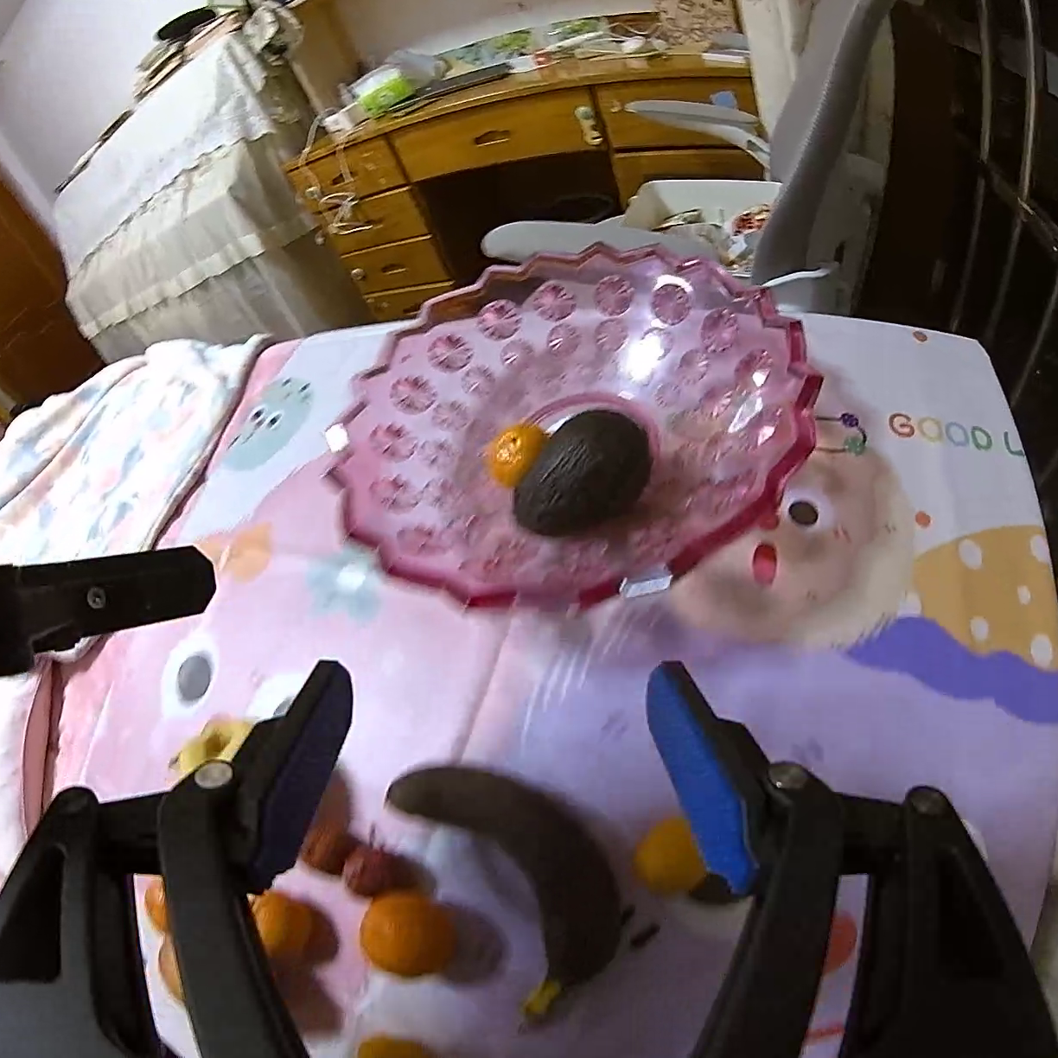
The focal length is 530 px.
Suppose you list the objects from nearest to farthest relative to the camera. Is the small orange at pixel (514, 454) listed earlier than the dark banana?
No
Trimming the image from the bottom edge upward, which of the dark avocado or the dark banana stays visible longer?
The dark avocado
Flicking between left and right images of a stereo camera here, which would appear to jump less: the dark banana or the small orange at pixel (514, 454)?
The small orange
